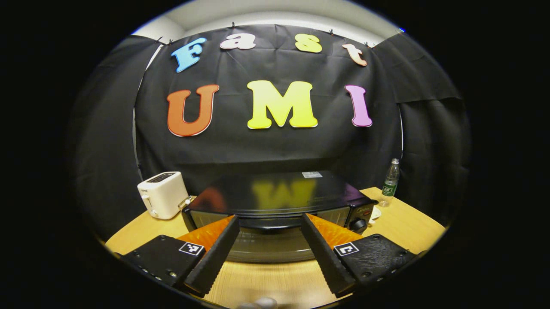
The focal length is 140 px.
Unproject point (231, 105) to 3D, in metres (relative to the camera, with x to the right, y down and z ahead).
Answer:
(-0.184, -0.264, 0.549)

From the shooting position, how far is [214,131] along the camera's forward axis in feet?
1.809

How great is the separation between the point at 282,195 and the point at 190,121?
58.1 cm

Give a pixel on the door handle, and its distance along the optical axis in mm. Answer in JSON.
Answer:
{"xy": [268, 223], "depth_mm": 151}

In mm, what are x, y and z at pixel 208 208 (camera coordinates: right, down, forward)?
(-96, 86, 176)

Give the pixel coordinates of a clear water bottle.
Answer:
[390,183]

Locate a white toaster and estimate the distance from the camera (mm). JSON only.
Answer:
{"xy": [162, 194], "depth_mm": 318}

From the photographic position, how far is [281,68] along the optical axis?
1.796 feet

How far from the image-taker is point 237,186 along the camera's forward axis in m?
0.278

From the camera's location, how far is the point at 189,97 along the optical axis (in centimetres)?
52.0

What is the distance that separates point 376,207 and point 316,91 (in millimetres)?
643

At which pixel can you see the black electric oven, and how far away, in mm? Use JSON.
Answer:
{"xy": [275, 193], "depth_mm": 234}

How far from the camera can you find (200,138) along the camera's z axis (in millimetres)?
546

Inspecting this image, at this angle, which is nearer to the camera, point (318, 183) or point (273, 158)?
point (318, 183)

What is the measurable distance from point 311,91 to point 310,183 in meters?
0.540

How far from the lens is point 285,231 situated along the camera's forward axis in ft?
0.468

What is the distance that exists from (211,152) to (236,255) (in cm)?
49.5

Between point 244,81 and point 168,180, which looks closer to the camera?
point 168,180

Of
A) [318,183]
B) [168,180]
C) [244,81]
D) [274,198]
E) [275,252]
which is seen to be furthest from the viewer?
[244,81]

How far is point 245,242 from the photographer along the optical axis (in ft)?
0.516

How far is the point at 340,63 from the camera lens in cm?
55.2
